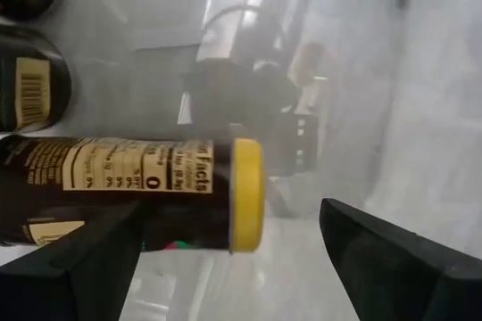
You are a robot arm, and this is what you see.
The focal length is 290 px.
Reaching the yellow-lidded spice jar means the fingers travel 4.4 cm left, 0.7 cm up and 0.2 cm forward.
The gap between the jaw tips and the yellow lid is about 0.9 cm.
